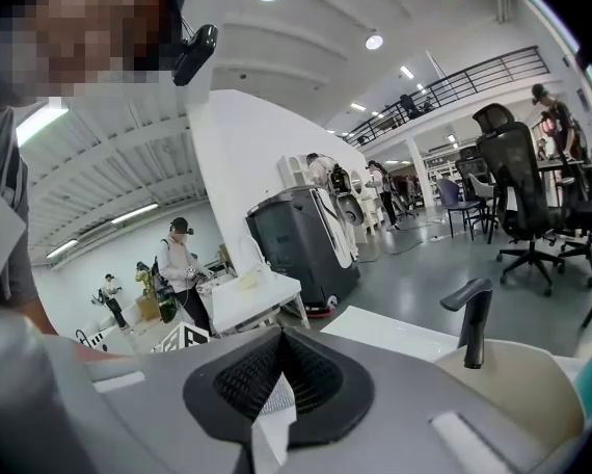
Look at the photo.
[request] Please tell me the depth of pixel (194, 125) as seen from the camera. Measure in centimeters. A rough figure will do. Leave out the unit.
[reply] 121
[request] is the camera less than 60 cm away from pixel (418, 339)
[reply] Yes.
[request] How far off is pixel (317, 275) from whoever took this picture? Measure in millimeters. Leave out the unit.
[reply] 1199
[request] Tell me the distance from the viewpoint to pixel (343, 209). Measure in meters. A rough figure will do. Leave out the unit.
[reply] 2.05
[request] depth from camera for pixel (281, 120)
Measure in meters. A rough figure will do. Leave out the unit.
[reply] 2.78
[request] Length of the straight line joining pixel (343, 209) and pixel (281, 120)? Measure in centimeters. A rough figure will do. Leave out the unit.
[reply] 230
